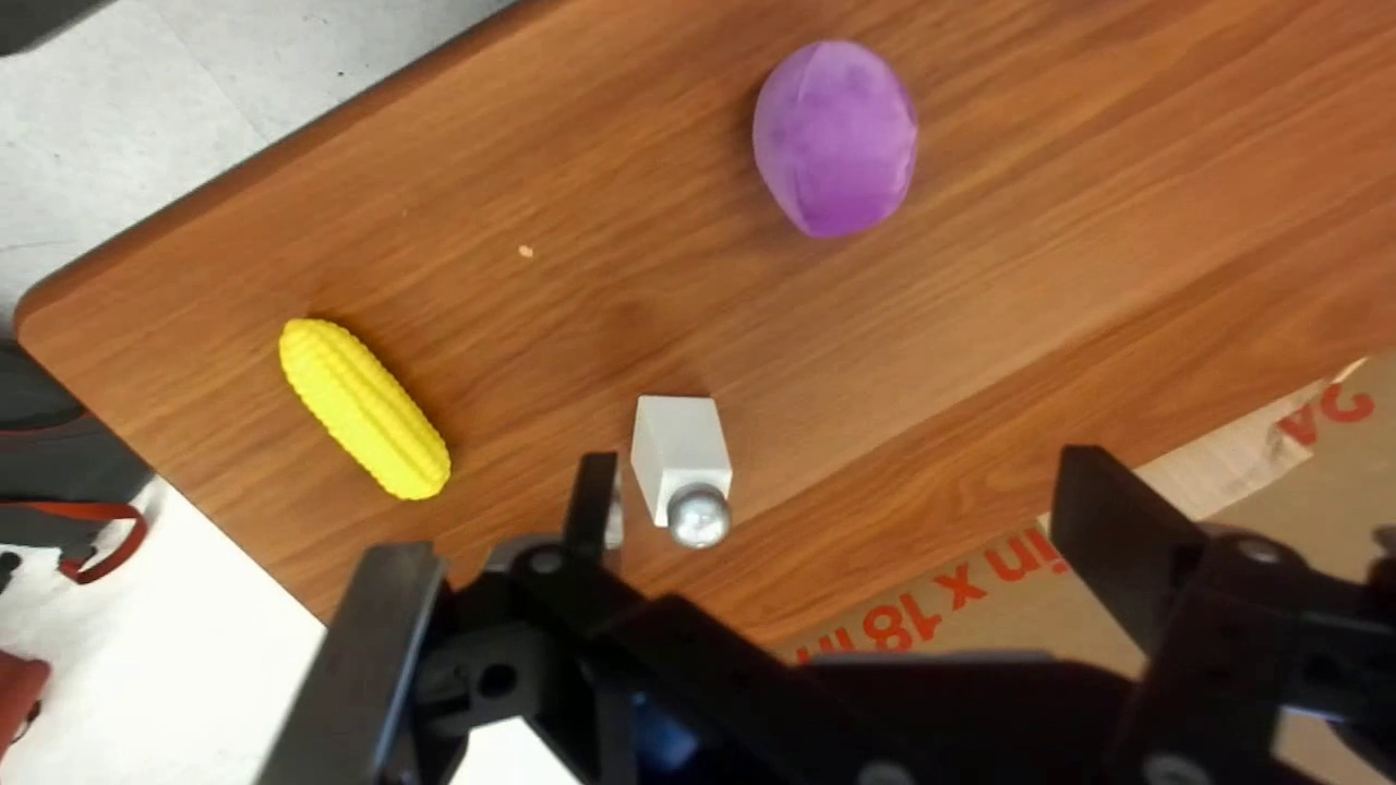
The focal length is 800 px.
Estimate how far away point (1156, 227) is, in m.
0.364
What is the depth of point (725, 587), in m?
0.425
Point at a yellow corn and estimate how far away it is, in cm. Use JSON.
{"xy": [365, 408], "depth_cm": 31.3}
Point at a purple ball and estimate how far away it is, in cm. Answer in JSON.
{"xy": [835, 140], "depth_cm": 26.7}
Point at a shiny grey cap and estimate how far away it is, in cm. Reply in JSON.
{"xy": [698, 516], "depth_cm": 31.0}
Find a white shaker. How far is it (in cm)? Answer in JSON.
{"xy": [678, 453], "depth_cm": 32.6}
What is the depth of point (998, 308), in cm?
37.2
